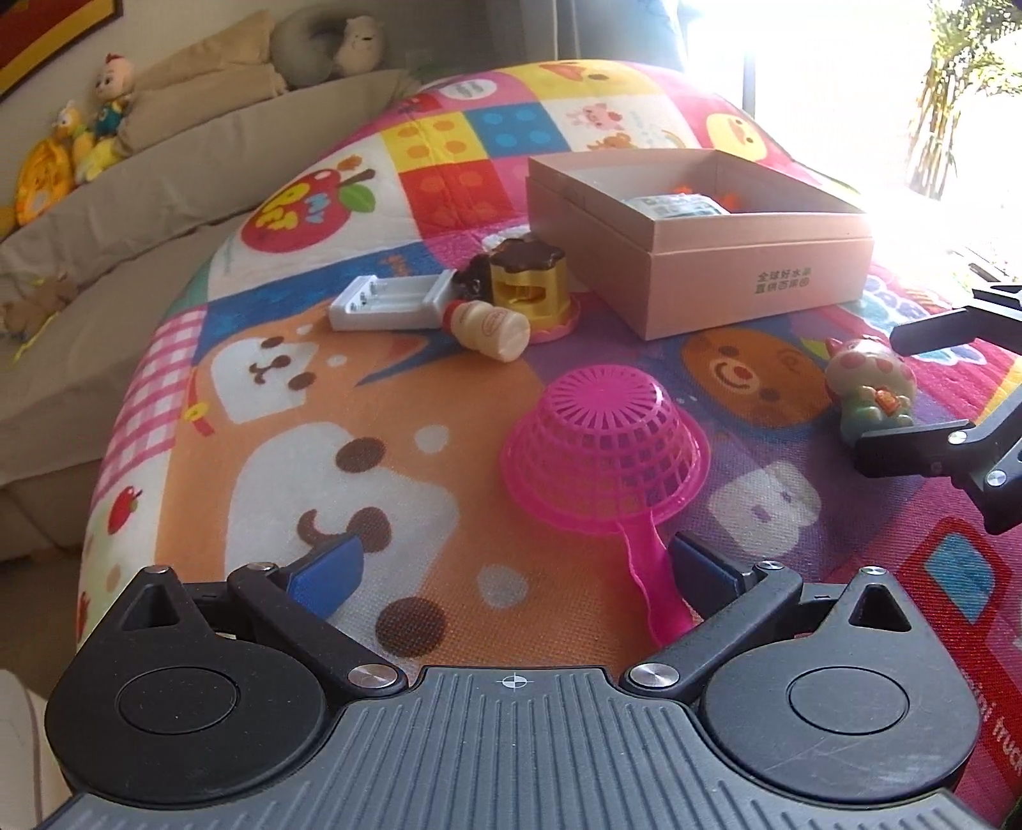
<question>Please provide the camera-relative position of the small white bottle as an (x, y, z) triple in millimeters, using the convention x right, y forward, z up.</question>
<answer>[-7, 233, 44]</answer>
